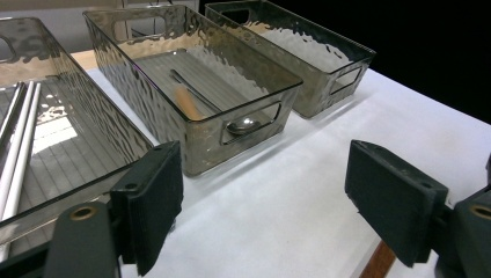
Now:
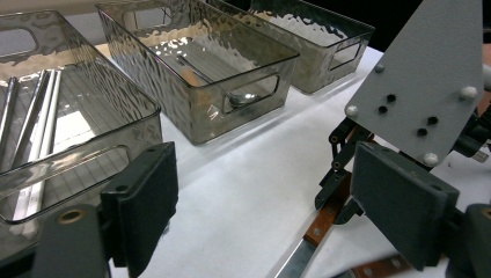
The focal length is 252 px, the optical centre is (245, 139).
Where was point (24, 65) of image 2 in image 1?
[1, 74]
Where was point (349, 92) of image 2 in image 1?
[348, 116]
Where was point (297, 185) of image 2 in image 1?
[297, 226]
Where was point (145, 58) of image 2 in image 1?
[137, 79]
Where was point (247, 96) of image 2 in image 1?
[245, 121]
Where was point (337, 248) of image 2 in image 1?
out of view
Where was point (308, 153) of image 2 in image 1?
[308, 187]
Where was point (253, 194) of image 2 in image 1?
[251, 236]
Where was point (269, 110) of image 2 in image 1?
[267, 137]
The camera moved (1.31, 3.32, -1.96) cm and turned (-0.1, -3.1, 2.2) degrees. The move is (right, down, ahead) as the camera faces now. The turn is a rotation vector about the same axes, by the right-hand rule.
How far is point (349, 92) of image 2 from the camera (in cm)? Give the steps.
Match in image 1: (348, 116)
Lens distortion: small
With the camera's turn undone = (348, 116) rotated by (0.1, 3.1, -2.2) degrees = (363, 111)
Parallax in y = 111 − 92 = 19 px
Pixels from centre = 111 − 139 = -28 px
Depth = (focal length × move down − pixels from centre × move ahead) ÷ parallax = (252 × 3.32 − (-28) × (-1.96)) ÷ 19 = (836.64 − 54.88) ÷ 19 = 781.76 ÷ 19 = 41.1 cm
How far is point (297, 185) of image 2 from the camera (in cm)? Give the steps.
Match in image 1: (297, 226)
Lens distortion: small
With the camera's turn undone = (297, 226) rotated by (0.1, 3.1, -2.2) degrees = (315, 224)
Parallax in y = 224 − 185 = 39 px
Pixels from centre = 224 − 139 = 85 px
Depth = (focal length × move down − pixels from centre × move ahead) ÷ parallax = (252 × 3.32 − 85 × (-1.96)) ÷ 39 = (836.64 − (-166.6)) ÷ 39 = 1003.24 ÷ 39 = 25.7 cm
